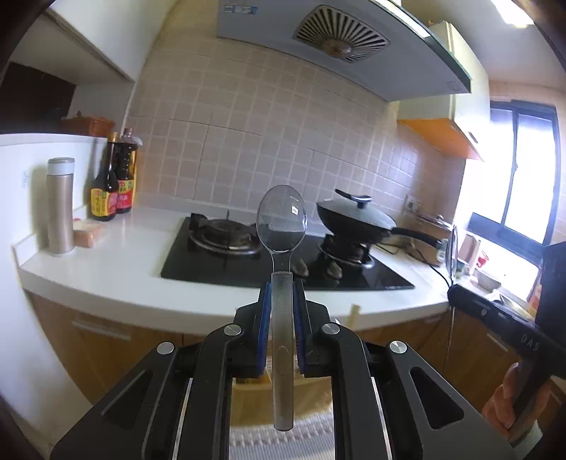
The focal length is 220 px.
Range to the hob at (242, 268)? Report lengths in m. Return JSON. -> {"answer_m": 0.487}
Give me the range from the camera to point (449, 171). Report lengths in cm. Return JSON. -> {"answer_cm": 110.0}
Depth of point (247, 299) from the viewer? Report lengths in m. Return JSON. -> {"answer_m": 0.384}
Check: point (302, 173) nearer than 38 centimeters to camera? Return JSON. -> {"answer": false}
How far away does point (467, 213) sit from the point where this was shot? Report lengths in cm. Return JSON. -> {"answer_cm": 110.5}
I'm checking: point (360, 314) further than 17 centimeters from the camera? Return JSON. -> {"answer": true}
